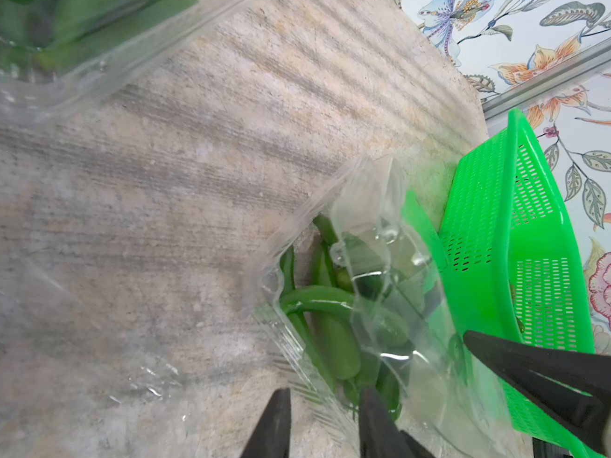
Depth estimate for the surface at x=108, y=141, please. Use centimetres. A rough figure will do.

Its depth is about 17 centimetres.

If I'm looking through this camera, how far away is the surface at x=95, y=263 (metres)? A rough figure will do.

Looks like 0.15 metres.

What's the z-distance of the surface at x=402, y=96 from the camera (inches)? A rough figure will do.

Its depth is about 16 inches.

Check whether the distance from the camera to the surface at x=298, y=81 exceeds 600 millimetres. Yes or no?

no

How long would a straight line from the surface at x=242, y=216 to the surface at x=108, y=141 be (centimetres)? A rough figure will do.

That's roughly 8 centimetres.

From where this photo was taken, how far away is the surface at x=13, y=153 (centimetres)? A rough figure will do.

14 centimetres from the camera.

